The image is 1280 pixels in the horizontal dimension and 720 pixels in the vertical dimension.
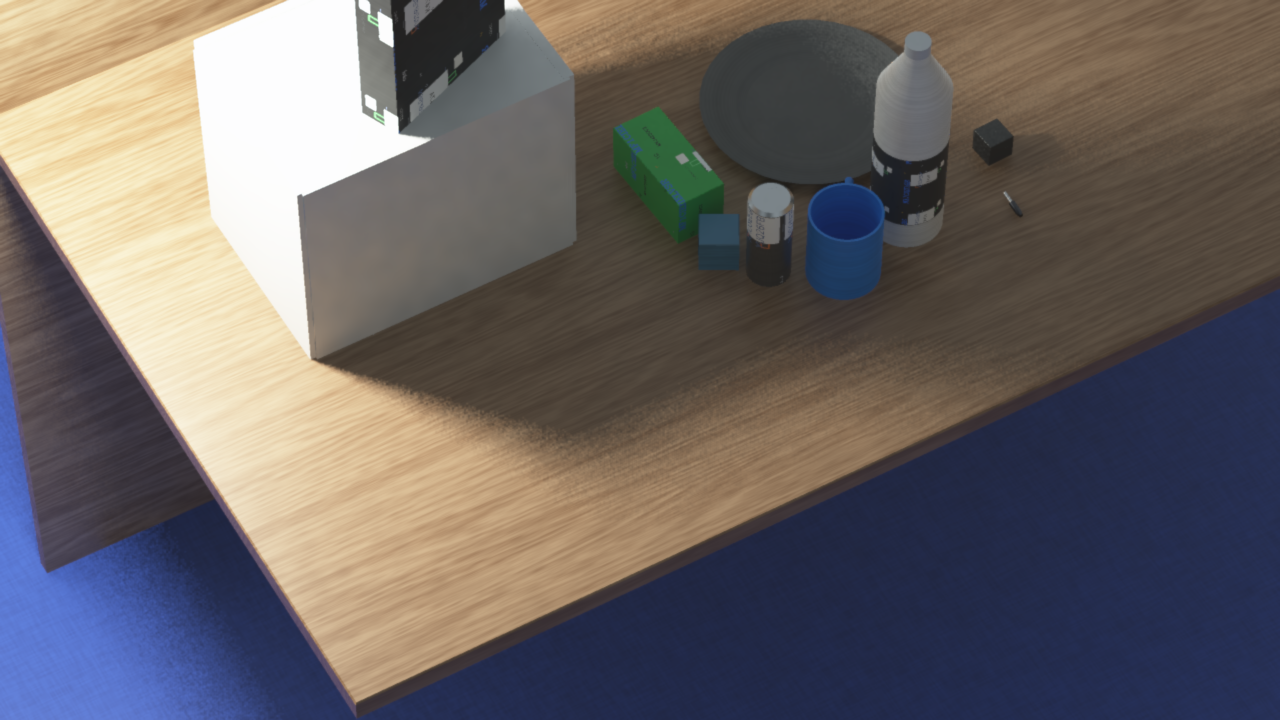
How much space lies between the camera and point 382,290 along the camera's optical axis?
5.370 metres

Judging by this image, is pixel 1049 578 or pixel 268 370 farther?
pixel 1049 578

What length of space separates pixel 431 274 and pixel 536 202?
0.147 meters

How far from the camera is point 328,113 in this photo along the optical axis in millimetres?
5243

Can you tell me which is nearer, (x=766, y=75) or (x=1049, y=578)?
(x=766, y=75)

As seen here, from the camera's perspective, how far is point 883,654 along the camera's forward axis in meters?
6.260

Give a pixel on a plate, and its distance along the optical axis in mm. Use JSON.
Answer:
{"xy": [796, 100], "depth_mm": 5640}

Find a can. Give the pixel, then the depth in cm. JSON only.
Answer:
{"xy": [769, 234], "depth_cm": 538.4}

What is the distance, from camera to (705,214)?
5.471 metres

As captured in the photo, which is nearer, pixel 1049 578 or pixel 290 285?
pixel 290 285

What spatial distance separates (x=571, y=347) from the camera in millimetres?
5409

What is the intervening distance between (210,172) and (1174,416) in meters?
1.658

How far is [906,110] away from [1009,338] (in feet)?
0.996

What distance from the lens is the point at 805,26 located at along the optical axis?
5.701 metres

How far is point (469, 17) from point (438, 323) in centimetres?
39.9

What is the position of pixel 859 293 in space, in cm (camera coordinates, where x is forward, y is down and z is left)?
(545.0, -7.7, -25.5)

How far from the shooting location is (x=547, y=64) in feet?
17.352

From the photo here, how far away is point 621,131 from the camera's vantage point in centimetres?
552.0

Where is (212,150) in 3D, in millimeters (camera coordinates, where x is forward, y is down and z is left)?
(5404, -242, 493)
